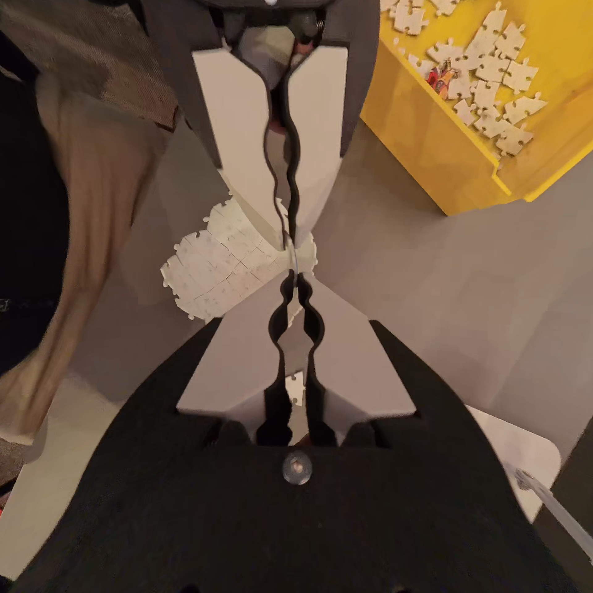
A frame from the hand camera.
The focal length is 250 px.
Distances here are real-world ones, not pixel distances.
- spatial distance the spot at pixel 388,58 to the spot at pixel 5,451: 168.7cm
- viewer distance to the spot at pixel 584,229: 27.9cm
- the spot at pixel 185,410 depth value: 6.4cm
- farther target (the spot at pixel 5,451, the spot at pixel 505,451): the spot at pixel 5,451
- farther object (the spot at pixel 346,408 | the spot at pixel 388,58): the spot at pixel 388,58
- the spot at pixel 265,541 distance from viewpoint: 4.1cm
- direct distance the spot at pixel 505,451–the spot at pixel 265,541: 37.9cm
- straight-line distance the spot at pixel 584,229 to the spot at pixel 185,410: 42.5cm
